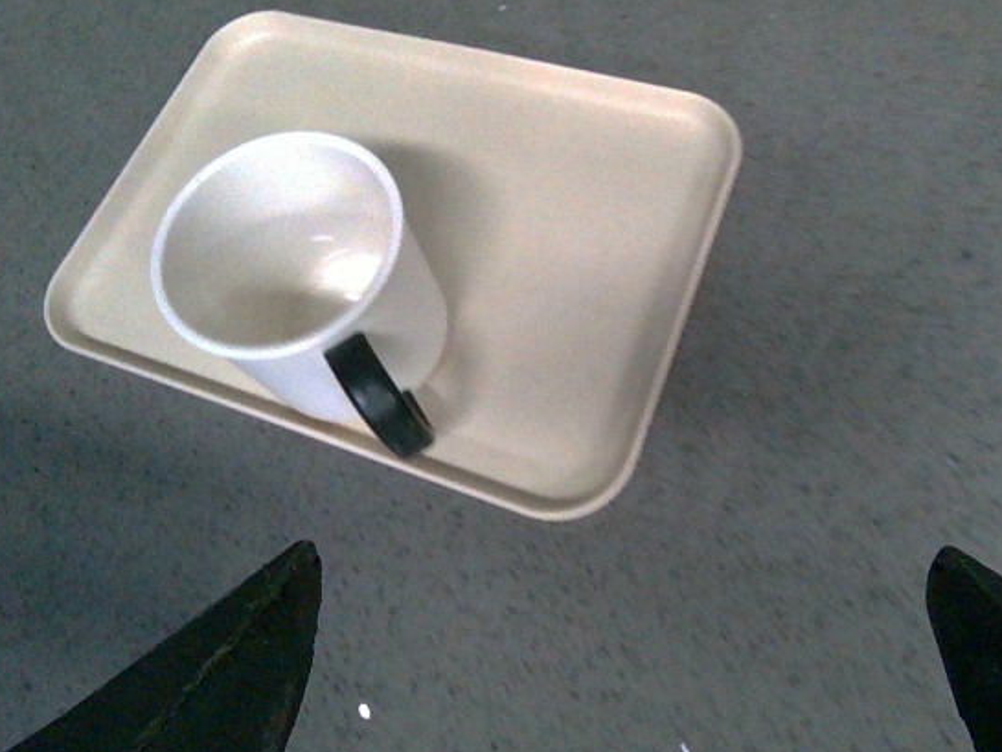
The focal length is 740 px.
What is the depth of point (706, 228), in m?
0.344
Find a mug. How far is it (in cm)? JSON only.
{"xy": [293, 273], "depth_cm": 34.3}
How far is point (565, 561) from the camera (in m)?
0.296
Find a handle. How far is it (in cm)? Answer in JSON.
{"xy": [390, 410], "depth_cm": 25.9}
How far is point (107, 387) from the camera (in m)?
0.352
